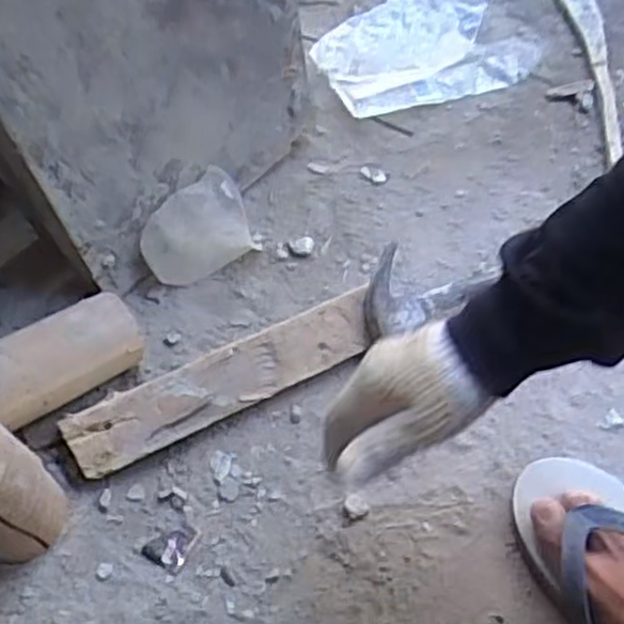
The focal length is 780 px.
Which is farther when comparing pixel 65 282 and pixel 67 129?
pixel 65 282

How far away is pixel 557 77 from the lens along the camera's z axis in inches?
34.96

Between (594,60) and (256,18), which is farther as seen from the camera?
(594,60)

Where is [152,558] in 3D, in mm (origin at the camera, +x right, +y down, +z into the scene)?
(-125, 193, 619)

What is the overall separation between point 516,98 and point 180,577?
62.3cm

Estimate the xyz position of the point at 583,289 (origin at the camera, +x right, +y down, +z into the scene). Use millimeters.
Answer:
(148, -13, 423)

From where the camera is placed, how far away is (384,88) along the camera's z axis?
870 millimetres

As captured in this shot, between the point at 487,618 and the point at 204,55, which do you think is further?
the point at 204,55

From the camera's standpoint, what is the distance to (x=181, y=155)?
0.727 meters

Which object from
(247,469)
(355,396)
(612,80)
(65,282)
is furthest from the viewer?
(612,80)

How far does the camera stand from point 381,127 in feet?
2.819

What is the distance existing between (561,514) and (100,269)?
1.469ft

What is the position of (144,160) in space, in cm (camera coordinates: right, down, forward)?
(-14.9, -13.5, 69.7)

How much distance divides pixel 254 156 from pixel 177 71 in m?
0.154

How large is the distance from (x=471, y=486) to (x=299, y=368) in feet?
0.579

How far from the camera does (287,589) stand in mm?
606

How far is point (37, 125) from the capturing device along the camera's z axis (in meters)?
0.593

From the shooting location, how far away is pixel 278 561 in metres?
0.617

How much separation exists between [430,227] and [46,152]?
0.376m

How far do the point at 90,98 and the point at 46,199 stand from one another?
0.296ft

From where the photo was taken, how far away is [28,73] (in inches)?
22.21

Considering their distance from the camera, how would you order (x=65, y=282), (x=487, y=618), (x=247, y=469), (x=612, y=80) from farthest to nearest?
(x=612, y=80), (x=65, y=282), (x=247, y=469), (x=487, y=618)

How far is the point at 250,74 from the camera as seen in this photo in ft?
2.435
